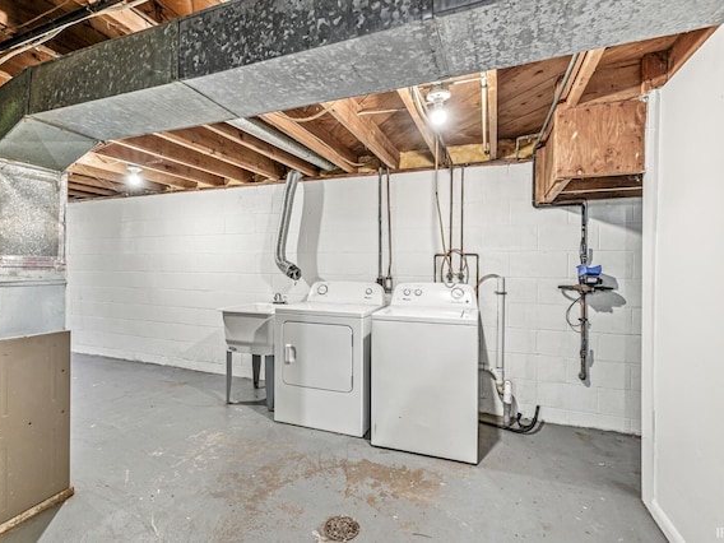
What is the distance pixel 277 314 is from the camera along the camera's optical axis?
2939 millimetres

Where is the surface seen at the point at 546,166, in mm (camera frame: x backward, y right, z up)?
(-2616, 1282, 736)

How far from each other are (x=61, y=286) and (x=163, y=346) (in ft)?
9.24

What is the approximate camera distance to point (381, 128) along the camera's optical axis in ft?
9.63

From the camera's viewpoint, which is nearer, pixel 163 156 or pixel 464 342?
pixel 464 342

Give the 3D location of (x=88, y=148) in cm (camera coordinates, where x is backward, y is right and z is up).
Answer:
(-182, -140, 63)

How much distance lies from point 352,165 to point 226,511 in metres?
2.89

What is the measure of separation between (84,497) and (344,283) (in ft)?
7.55

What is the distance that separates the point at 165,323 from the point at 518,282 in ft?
13.3

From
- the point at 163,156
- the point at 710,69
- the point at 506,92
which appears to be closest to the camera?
the point at 710,69

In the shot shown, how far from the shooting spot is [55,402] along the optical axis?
6.23ft

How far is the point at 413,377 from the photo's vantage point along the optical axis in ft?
8.29

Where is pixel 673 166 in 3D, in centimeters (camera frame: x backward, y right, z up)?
(-175, 143, 49)

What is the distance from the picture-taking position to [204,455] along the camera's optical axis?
244cm

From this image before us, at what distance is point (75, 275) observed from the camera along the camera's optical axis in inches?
200

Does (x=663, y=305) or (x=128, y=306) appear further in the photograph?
(x=128, y=306)

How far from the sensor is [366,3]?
101 centimetres

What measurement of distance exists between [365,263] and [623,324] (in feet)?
7.10

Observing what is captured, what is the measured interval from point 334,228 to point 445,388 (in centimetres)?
193

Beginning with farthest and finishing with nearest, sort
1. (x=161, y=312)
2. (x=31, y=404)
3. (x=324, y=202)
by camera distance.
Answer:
(x=161, y=312)
(x=324, y=202)
(x=31, y=404)

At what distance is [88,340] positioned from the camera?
16.4 ft

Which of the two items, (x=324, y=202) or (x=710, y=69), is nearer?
(x=710, y=69)

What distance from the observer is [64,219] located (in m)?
1.95
